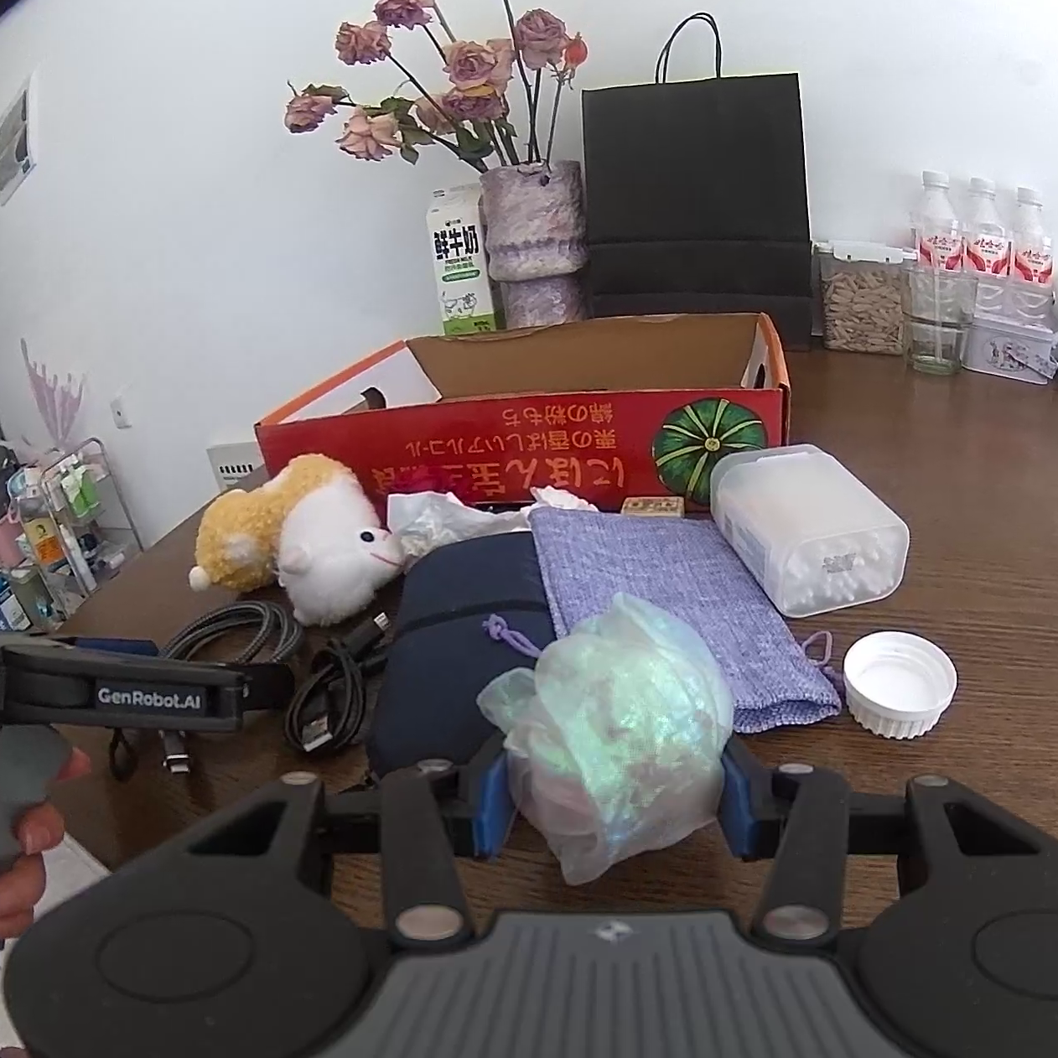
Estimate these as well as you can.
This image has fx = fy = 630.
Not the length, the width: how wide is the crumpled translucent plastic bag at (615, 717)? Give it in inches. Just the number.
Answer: 1.9
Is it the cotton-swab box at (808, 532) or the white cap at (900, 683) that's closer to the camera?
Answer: white cap
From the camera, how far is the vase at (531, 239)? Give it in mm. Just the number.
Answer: 649
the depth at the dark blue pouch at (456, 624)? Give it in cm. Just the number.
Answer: 22.3
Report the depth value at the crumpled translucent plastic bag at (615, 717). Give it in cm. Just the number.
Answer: 11.6
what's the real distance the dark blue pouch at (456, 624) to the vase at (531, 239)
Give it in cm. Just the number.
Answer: 60.6
